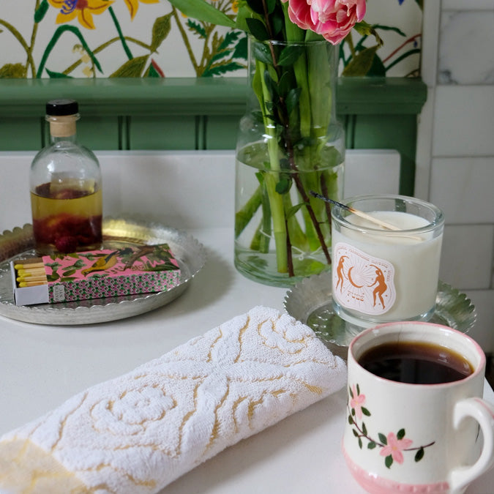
what is distance of the scalloped metal tray near 342,331 to the camera
87 cm
Estimate the distance between the camera and the glass bottle near 66,187.
96 cm
Is the spot at pixel 444,181 nearer the camera than the clear glass cylinder vase near 287,161, or is it the reverse?
The clear glass cylinder vase near 287,161
What's nearer the camera in this picture, the spot at pixel 476,272 or the black bottle cap?
The black bottle cap
For the spot at pixel 352,255 and the spot at pixel 39,25, which is farther from the camera?
The spot at pixel 39,25
